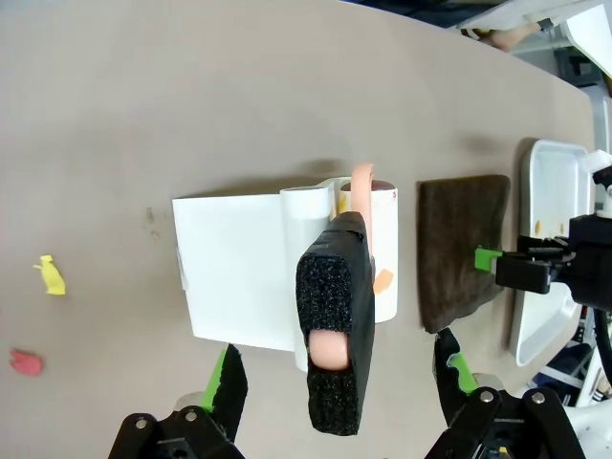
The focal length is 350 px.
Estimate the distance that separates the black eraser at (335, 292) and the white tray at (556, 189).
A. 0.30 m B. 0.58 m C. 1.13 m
B
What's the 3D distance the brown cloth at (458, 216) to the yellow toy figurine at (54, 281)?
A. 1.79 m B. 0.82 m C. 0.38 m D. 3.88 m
C
